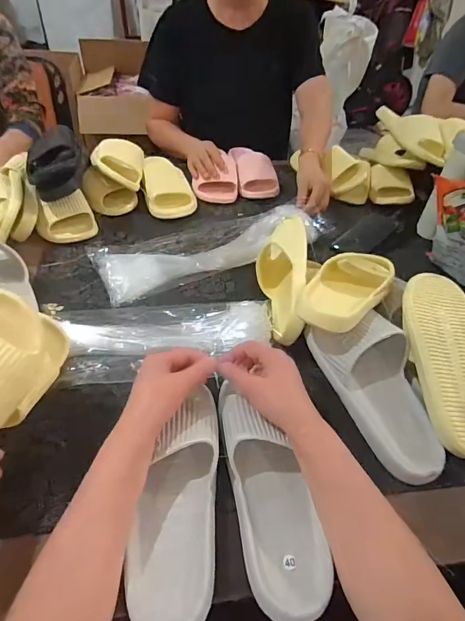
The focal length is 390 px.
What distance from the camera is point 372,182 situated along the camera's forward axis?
0.96 metres

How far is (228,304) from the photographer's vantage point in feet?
2.03

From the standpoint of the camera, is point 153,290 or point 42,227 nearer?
point 153,290

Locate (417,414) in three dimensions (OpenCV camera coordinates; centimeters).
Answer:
(23.6, 13.3, 50.0)

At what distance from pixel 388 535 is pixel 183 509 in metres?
0.20

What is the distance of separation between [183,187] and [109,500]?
0.69 metres

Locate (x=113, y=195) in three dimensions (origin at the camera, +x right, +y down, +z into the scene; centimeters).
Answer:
(-25.2, -24.3, 83.3)

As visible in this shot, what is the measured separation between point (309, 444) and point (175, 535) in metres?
0.17

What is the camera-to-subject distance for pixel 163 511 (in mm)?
411

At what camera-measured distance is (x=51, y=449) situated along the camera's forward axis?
1.498 feet

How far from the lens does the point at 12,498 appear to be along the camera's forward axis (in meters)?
0.41

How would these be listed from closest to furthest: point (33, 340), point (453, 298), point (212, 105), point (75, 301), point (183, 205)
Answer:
1. point (33, 340)
2. point (453, 298)
3. point (75, 301)
4. point (183, 205)
5. point (212, 105)

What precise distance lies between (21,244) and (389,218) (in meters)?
0.75

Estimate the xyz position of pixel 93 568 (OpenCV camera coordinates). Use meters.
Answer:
(-0.120, 0.222, 0.339)

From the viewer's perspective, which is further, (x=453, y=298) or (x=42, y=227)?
(x=42, y=227)

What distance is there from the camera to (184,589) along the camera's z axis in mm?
368

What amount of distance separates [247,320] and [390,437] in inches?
9.41

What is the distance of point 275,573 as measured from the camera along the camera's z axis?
14.75 inches

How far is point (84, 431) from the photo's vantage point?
48.2 cm

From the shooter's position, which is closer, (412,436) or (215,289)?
(412,436)

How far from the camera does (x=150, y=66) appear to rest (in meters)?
1.04

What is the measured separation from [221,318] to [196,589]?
0.34 m

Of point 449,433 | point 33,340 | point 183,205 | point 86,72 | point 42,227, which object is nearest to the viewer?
point 33,340
